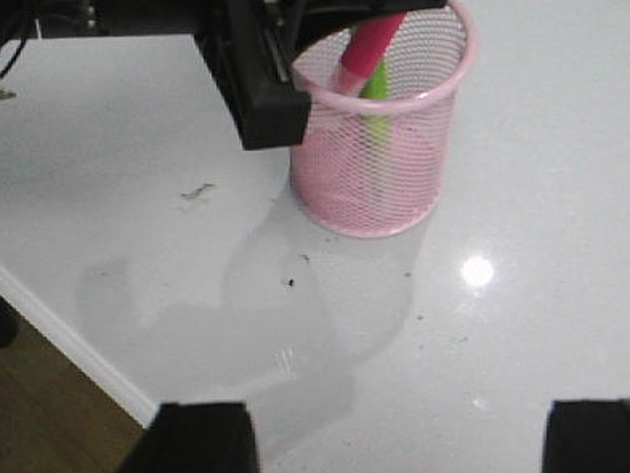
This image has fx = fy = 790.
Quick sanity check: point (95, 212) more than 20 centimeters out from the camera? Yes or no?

yes

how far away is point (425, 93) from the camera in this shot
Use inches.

about 12.6 inches

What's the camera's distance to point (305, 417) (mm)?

about 353 millimeters

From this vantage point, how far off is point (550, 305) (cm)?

about 38.1 centimeters

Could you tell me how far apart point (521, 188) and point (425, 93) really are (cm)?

about 12.6 centimeters

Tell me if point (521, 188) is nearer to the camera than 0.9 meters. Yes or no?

yes

